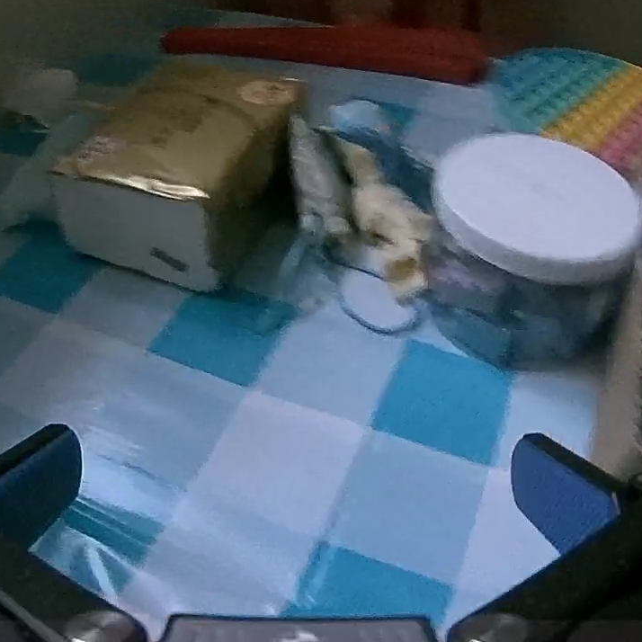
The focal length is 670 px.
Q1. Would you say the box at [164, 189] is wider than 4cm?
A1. yes

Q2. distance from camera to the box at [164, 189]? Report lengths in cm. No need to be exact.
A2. Close to 30cm.

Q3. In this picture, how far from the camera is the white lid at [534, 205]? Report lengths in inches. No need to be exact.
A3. Estimated at 11in.

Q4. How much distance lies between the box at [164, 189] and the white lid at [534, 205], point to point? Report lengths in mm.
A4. It's about 164mm.

